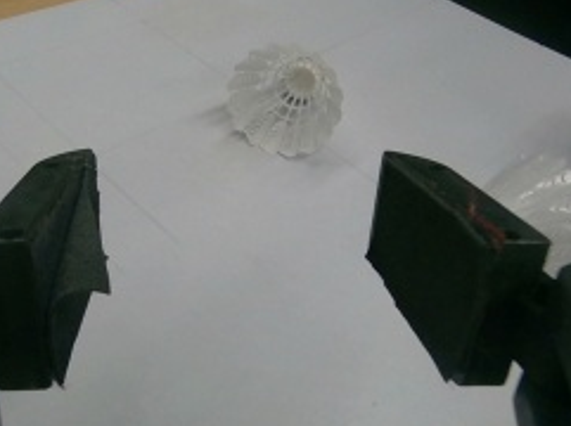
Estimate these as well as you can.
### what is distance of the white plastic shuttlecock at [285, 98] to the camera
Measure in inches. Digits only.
11.5

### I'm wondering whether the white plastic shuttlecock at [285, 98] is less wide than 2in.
no

